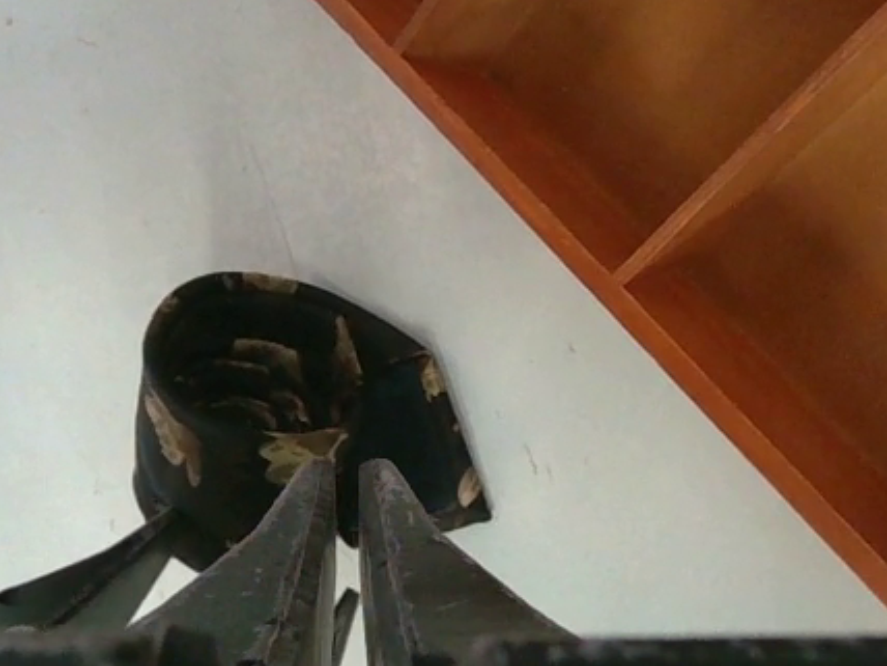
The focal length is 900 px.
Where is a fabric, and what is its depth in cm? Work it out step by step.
Position in the image: (287, 382)
Edge pixels: (136, 433), (447, 383)
Apparent span = sqrt((447 - 136)**2 + (433 - 383)**2) = 315 px
True span ~ 9.9 cm
Depth = focal length * true span / apparent span = 900 * 9.9 / 315 = 28.3 cm
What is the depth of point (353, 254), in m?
0.31
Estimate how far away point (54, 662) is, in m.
0.03
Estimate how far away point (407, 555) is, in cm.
9.8
